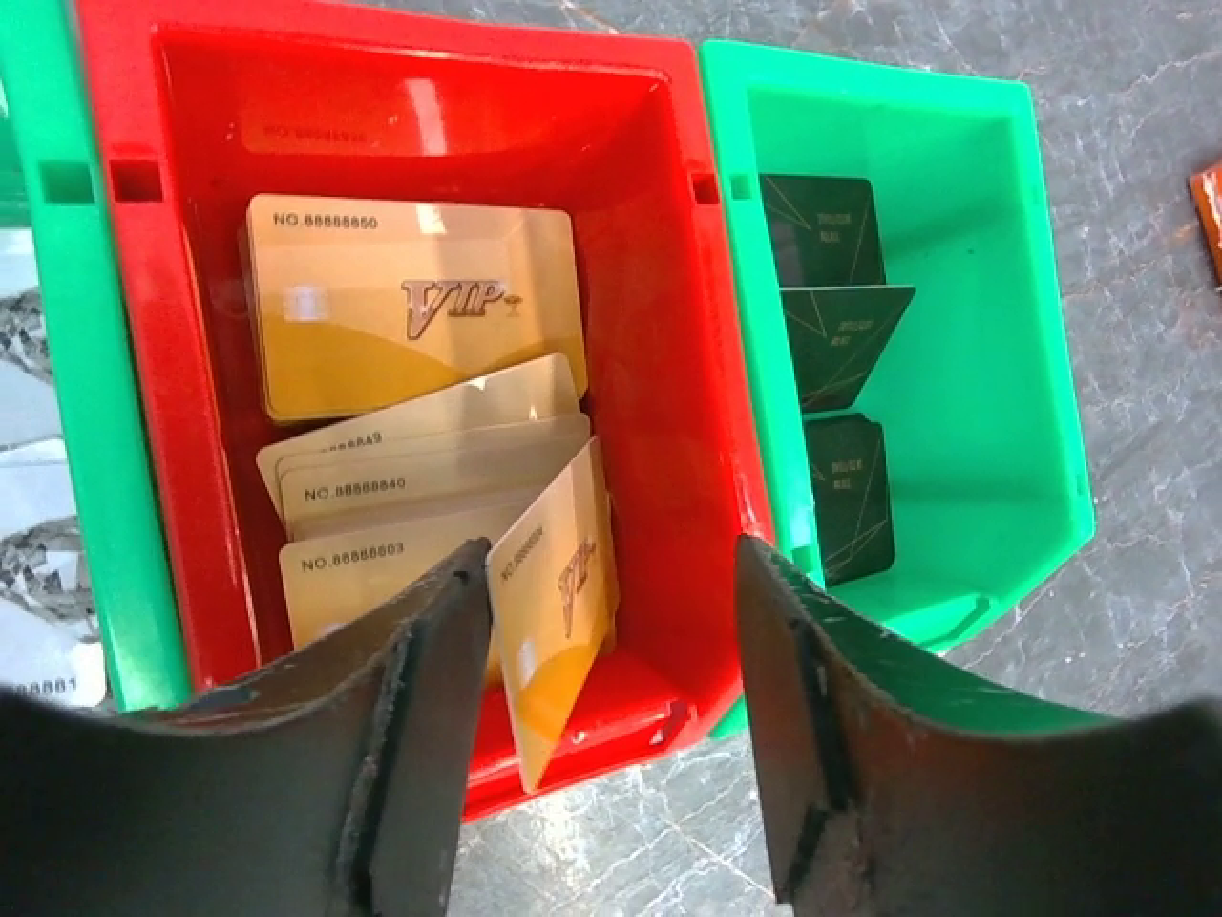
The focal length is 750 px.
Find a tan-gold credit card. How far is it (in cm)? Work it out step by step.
Pixel: (388, 300)
Opposite edges: (253, 310), (576, 281)
Span in pixels = √((576 − 253)² + (310 − 281)²) = 324 px
True span ≈ 8.6 cm
Depth = focal length × true span / span in pixels = 750 × 8.6 / 324 = 19.9 cm
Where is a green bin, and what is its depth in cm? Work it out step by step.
Pixel: (969, 390)
Opposite edges: (864, 63), (952, 645)
Span in pixels = √((952 − 864)² + (645 − 63)²) = 589 px
True span ≈ 18.9 cm
Depth = focal length × true span / span in pixels = 750 × 18.9 / 589 = 24.1 cm
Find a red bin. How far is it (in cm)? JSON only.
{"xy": [226, 100], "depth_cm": 14.5}
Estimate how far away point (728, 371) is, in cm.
17.1
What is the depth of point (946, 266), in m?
0.249
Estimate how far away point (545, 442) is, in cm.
21.3
